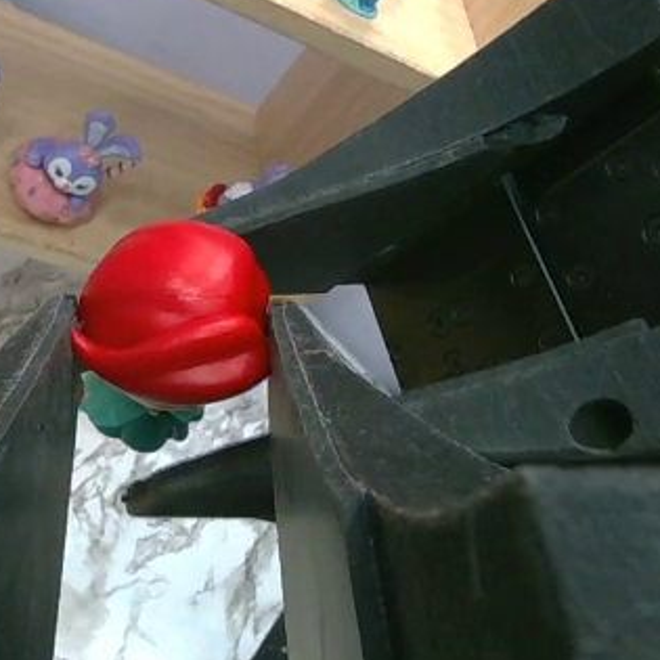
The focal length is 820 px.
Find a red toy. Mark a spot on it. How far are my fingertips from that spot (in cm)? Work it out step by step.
Where the fingertips would meet: at (175, 317), depth ≈ 14.9 cm
Red toy: at (170, 330), depth ≈ 13.1 cm
Ahead = object depth - fingertip depth = 13.1 - 14.9 = -1.8 cm
Right of the fingertips ≈ 0.0 cm
Down from the fingertips ≈ 0.0 cm
Distance = √(ahead² + right² + down²) = √((-1.8)² + 0.0² + 0.0²) = 1.8 cm
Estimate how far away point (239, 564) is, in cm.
67.0
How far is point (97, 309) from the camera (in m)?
0.137
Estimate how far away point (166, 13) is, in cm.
86.9
